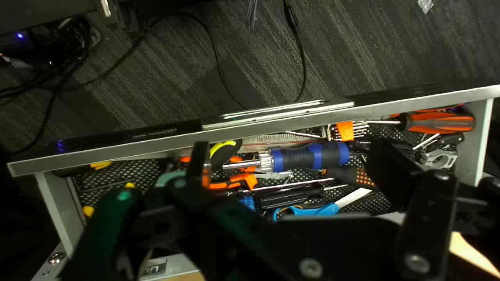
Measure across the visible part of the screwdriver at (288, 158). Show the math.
Physical size: about 18.5 cm
Edges: (223, 165), (348, 152)
Size in pixels = sqrt((348 - 223)^2 + (165 - 152)^2) = 126 px
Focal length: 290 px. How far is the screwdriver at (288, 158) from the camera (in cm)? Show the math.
Depth = focal length * physical size / size in pixels = 290 * 18.5 / 126 = 42.6 cm
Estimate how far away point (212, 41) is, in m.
1.207
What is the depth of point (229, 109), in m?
1.280
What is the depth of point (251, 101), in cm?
128.0
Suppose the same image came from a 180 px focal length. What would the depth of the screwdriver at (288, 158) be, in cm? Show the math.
Depth = focal length * physical size / size in pixels = 180 * 18.5 / 126 = 26.4 cm
